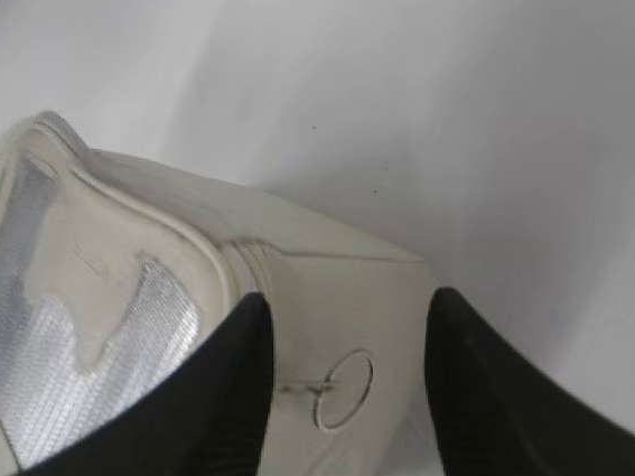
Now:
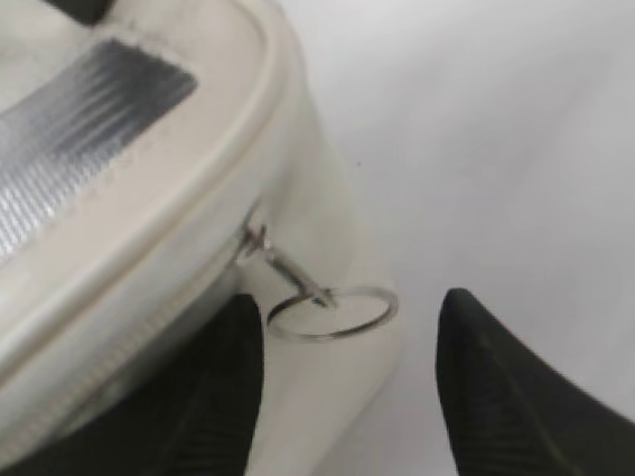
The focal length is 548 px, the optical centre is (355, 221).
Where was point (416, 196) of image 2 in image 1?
[470, 184]
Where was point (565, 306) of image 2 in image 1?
[606, 254]
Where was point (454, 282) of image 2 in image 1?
[515, 251]
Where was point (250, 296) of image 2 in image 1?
on the gripper
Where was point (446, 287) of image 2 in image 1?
[510, 256]
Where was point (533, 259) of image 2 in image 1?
[574, 219]
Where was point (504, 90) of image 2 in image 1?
[524, 68]
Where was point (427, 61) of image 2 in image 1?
[453, 57]
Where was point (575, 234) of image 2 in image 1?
[605, 191]
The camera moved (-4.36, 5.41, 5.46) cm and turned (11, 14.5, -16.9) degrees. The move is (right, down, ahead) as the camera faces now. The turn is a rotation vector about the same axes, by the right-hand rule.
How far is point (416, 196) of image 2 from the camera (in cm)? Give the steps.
In image 1: (470, 184)
Lens distortion: small
With the camera's turn undone = (470, 184) rotated by (-11, -14.5, 16.9) degrees = (322, 303)
Parallax in y = 303 - 196 = 107 px
Pixels from centre = 303 - 221 = 82 px
Depth = (focal length · move down - pixels from centre · move ahead) / parallax = (548 · 5.41 - 82 · 5.46) / 107 = (2964.68 - 447.72) / 107 = 2516.96 / 107 = 23.5 cm
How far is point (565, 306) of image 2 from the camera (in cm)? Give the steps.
In image 1: (606, 254)
Lens distortion: small
With the camera's turn undone = (606, 254) rotated by (-11, -14.5, 16.9) degrees = (426, 405)
Parallax in x = 426 - 565 = -139 px
Pixels from centre = 426 - 355 = 71 px
Depth = (focal length · move right - pixels from centre · move ahead) / parallax = (548 · (-4.36) - 71 · 5.46) / (-139) = (-2389.28 - 387.66) / (-139) = -2776.94 / (-139) = 20.0 cm
